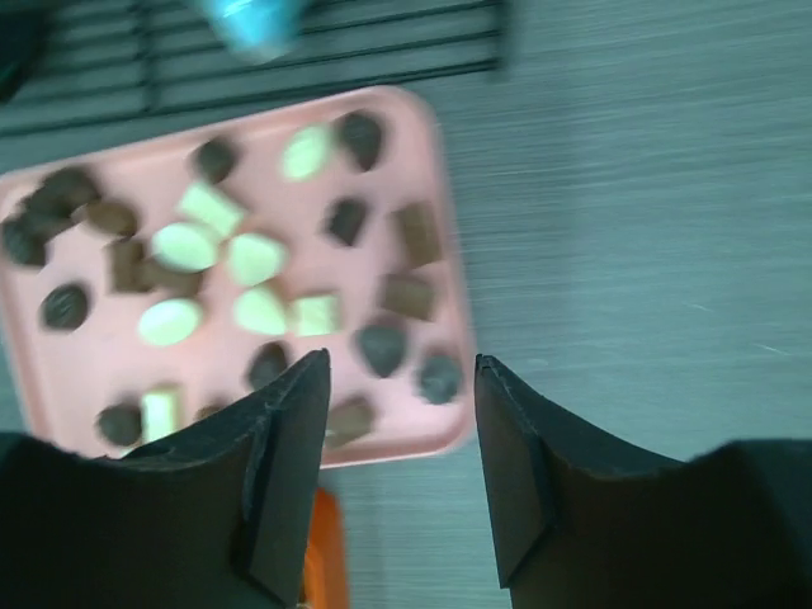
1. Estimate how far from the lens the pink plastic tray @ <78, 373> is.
Looking through the camera, the pink plastic tray @ <78, 373> is about 34.1 cm away.
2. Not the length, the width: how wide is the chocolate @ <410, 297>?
The chocolate @ <410, 297> is approximately 3.3 cm in width.
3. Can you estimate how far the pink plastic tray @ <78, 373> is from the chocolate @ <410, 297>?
Measured point to point, the chocolate @ <410, 297> and the pink plastic tray @ <78, 373> are 24.0 cm apart.
